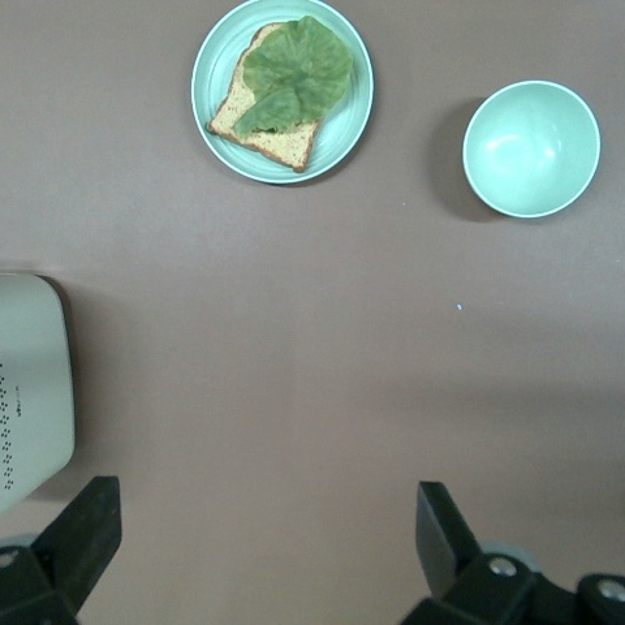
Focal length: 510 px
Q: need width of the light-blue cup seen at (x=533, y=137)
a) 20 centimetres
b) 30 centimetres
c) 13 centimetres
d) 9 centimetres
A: c
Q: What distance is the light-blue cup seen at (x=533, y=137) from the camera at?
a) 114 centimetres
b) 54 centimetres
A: b
